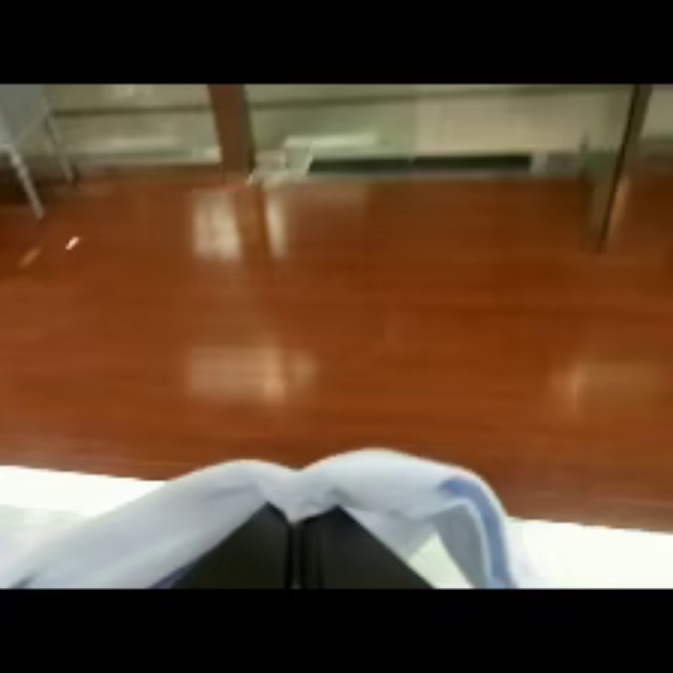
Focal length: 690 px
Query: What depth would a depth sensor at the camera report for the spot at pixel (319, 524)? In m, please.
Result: 0.168 m.
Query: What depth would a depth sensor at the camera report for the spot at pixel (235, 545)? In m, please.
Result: 0.151 m.
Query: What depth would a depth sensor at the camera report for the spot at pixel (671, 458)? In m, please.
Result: 0.825 m.
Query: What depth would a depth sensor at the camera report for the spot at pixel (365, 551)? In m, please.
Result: 0.149 m.
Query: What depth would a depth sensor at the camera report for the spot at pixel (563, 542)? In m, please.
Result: 0.730 m.
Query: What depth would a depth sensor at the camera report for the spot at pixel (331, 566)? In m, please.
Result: 0.145 m.
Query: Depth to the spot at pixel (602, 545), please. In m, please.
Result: 0.723 m.
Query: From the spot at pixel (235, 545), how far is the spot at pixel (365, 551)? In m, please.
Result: 0.028 m.
